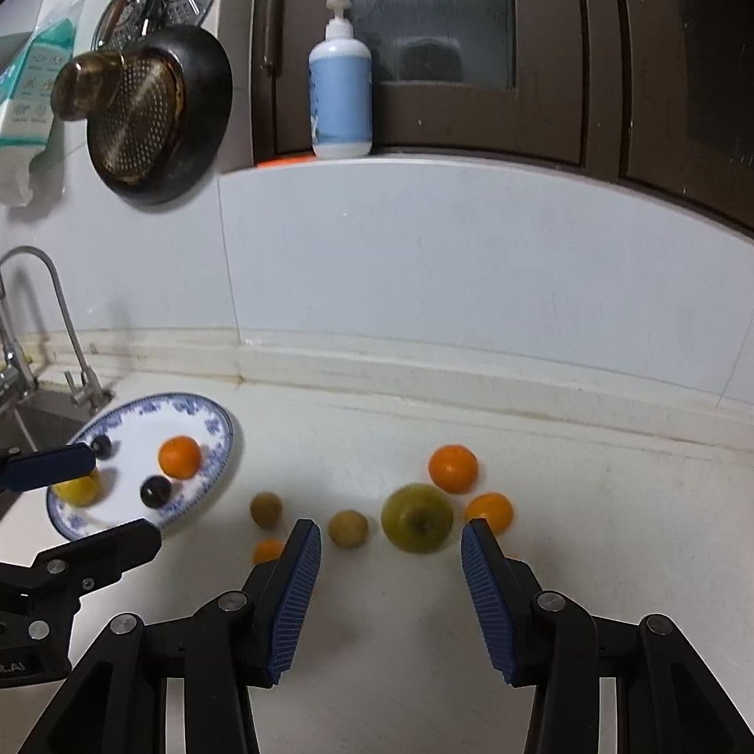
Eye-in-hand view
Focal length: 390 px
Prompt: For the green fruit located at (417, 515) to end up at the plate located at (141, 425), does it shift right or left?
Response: left

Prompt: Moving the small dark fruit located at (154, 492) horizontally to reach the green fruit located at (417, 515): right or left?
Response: right

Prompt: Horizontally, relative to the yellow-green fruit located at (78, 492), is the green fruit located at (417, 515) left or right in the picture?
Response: right

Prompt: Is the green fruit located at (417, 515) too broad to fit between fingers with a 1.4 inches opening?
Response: Yes.

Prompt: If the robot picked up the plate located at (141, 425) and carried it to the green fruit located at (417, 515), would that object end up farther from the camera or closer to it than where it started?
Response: closer

